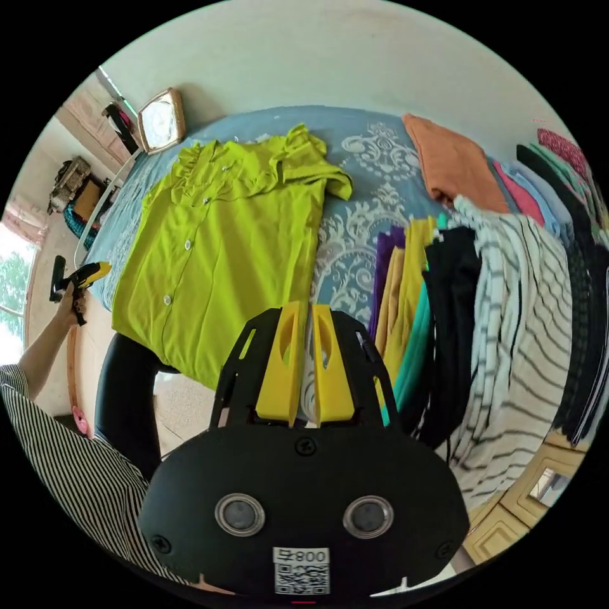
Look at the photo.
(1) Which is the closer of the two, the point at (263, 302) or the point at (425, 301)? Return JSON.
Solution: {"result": "point at (425, 301)"}
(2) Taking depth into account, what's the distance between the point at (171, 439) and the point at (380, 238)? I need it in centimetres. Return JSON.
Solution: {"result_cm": 174.8}
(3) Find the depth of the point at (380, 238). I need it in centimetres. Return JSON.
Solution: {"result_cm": 29.9}
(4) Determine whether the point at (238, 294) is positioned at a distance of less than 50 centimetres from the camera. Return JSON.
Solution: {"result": true}
